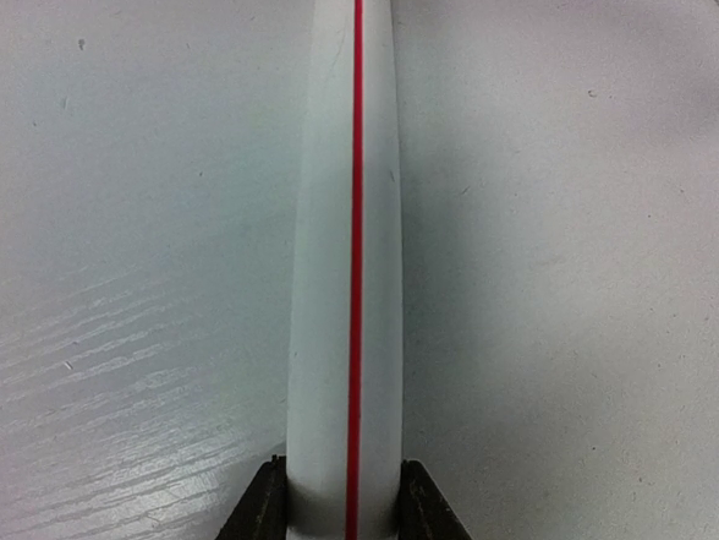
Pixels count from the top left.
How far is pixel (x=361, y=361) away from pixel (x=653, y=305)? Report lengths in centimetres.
11

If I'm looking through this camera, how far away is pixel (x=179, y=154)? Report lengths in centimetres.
10

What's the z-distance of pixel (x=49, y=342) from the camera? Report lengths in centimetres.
9

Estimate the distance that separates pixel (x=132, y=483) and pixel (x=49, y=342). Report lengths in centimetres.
4

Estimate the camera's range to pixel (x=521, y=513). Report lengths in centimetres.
10

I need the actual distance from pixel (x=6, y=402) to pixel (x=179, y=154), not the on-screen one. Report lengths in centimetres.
8

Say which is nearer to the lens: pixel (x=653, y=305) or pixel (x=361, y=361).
pixel (x=361, y=361)

